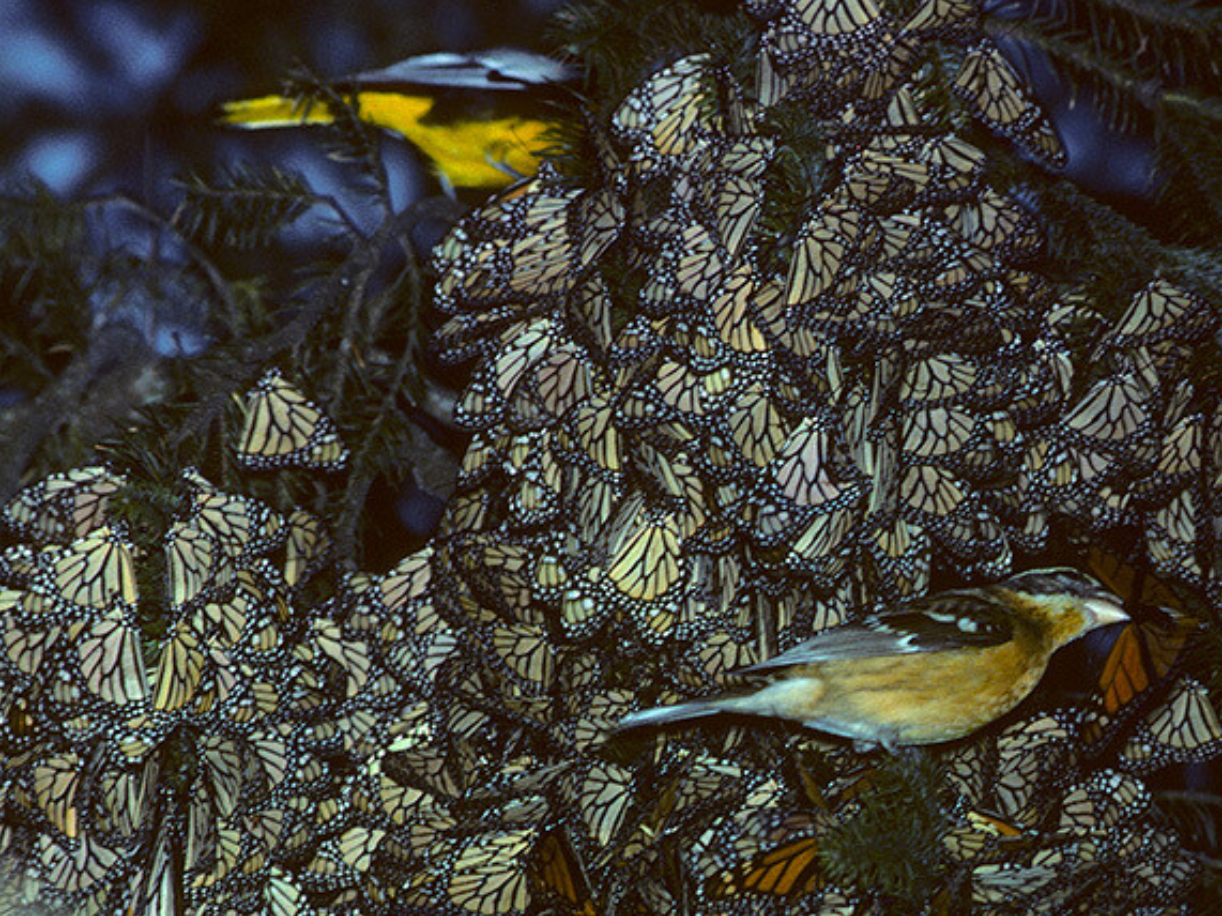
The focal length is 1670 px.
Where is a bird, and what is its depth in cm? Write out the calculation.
Pixel: (921, 662)
Edges: (621, 730), (1122, 606)
Apparent size = √((1122 - 621)² + (730 - 606)²) = 516 px
Real size ≈ 17.9 cm
Depth = focal length · real size / apparent size = 1670 · 17.9 / 516 = 57.9 cm
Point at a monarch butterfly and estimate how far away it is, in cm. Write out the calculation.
Pixel: (1139, 634)
Edges: (1137, 568), (1141, 698)
Apparent size = √((1141 - 1137)² + (698 - 568)²) = 130 px
Real size ≈ 4.7 cm
Depth = focal length · real size / apparent size = 1670 · 4.7 / 130 = 60.4 cm
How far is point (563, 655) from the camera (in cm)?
57.1
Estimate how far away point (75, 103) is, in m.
0.726
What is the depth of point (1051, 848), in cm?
55.4
